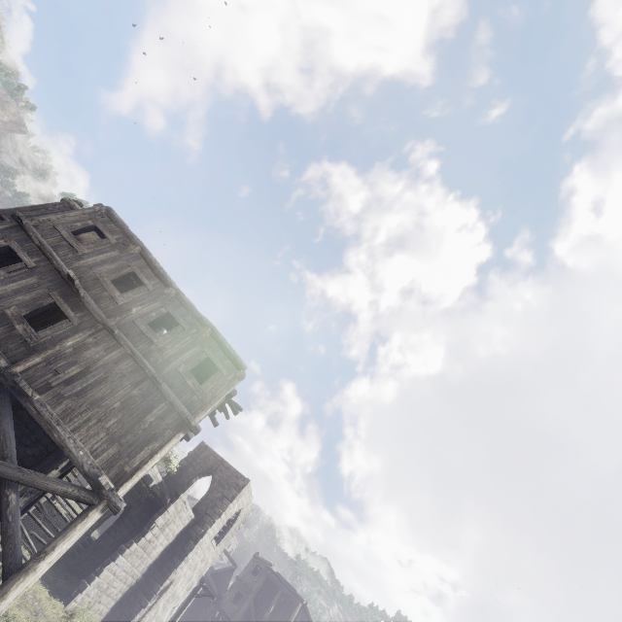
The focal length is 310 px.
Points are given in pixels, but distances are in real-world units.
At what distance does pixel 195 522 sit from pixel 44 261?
2196 cm

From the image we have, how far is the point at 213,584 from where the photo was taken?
1299 inches

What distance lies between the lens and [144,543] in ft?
63.5

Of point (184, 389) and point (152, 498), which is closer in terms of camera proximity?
point (184, 389)

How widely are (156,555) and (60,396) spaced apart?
1859cm

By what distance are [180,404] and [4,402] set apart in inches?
181

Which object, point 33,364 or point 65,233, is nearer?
point 33,364

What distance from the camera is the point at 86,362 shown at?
391 inches

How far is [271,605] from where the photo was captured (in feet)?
104

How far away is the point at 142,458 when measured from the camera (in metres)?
9.65

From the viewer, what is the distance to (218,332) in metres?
12.9

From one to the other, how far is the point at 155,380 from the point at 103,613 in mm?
19067

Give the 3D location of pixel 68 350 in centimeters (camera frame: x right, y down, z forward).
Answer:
(-769, 125, 986)

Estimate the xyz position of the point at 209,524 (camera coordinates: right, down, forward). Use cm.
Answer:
(-769, 1615, 2355)

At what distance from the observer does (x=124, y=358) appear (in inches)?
418

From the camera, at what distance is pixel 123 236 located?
41.5 ft

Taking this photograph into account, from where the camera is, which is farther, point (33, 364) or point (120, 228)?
point (120, 228)

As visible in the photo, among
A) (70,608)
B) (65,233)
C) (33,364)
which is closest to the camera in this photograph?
(33,364)

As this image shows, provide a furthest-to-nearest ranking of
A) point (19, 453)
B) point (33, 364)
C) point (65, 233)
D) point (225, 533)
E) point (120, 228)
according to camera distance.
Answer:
point (225, 533) → point (120, 228) → point (65, 233) → point (19, 453) → point (33, 364)

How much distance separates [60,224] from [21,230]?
1.12 m

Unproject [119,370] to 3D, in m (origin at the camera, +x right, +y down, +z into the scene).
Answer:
(-6.39, 1.99, 10.36)

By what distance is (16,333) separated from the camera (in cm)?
938

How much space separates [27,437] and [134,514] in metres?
16.7
